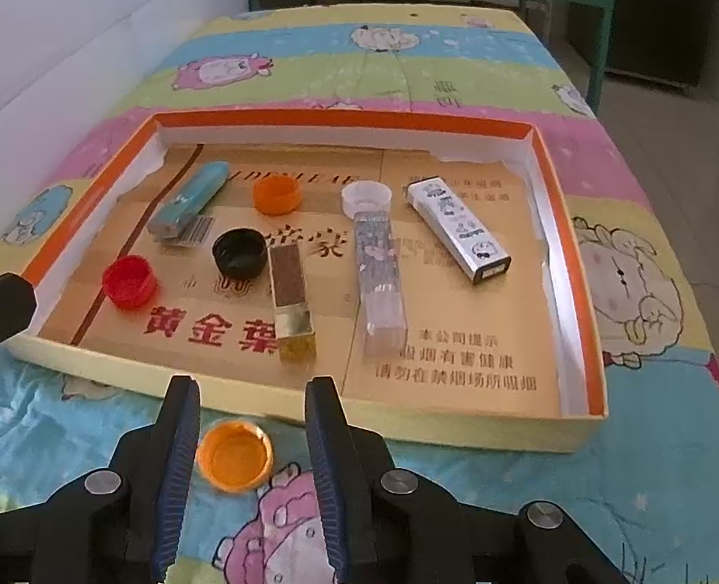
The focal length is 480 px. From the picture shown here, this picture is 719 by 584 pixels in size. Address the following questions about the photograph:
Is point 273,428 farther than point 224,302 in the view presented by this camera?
No

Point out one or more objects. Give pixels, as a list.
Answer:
- cartoon quilt [645, 511]

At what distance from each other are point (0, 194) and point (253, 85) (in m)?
0.272

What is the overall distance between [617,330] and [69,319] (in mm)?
312

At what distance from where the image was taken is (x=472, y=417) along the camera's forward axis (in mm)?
177

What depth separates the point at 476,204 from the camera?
0.304 metres

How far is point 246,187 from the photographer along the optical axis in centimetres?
32.0

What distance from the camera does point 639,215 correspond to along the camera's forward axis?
0.999 ft

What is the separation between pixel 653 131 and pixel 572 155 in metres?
1.494

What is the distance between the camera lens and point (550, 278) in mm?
262

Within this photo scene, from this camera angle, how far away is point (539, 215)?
0.296 m

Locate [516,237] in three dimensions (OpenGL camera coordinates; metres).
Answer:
(0.097, 0.032, -0.283)

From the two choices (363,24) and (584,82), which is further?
(584,82)

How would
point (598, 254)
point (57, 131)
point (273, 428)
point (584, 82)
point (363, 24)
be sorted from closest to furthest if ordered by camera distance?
point (273, 428) → point (598, 254) → point (57, 131) → point (363, 24) → point (584, 82)

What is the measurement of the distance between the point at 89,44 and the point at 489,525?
0.533 meters

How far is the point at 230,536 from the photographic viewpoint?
0.171 meters

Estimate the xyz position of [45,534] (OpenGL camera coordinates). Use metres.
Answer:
(-0.046, -0.039, -0.055)

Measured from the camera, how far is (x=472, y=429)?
0.184 meters
